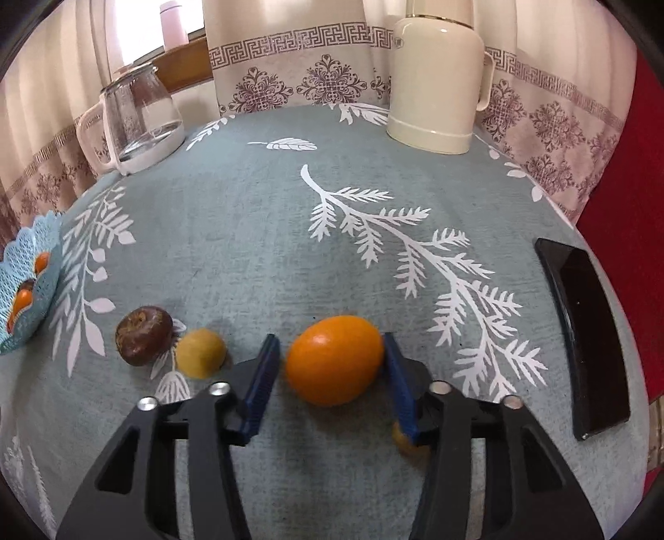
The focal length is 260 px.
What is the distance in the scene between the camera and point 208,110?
47.7 centimetres

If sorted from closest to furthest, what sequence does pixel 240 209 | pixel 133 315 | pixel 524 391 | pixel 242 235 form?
pixel 524 391 → pixel 133 315 → pixel 242 235 → pixel 240 209

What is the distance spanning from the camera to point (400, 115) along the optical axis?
0.278 meters

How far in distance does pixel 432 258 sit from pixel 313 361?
0.366 ft

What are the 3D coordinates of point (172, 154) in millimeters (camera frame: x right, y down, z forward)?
(-270, -206, 344)

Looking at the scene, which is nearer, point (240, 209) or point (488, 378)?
point (488, 378)

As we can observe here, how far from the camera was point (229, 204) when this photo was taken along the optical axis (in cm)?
21.7

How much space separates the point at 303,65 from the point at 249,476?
61.2cm

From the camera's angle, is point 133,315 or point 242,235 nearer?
point 133,315

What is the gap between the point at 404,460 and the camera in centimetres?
9.0

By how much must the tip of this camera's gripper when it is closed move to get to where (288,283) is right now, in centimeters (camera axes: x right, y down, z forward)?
(-2.7, -3.1, 2.9)

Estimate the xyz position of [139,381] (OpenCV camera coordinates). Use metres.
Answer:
(-0.117, 0.067, 0.115)

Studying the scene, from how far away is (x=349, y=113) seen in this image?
1.217ft

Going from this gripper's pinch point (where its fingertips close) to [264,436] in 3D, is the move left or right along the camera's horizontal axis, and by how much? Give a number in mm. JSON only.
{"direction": "left", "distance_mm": 32}

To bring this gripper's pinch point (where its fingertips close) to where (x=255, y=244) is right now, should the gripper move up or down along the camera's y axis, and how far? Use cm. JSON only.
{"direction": "up", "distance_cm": 5.8}

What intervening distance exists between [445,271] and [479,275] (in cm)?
2.6

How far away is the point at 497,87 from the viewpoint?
0.334 meters

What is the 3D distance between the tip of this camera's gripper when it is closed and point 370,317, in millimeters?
26

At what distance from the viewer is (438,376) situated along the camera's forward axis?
0.375 feet

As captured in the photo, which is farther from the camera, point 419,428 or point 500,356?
point 500,356

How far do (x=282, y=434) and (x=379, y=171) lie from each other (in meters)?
0.235

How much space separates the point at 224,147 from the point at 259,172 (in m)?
0.123

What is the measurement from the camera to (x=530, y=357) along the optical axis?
0.367 ft

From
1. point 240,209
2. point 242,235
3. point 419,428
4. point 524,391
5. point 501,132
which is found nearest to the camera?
point 419,428

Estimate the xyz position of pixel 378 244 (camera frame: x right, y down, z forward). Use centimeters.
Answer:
(3.4, -2.0, 17.4)

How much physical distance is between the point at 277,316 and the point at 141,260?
14.7cm

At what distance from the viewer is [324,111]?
38.0cm
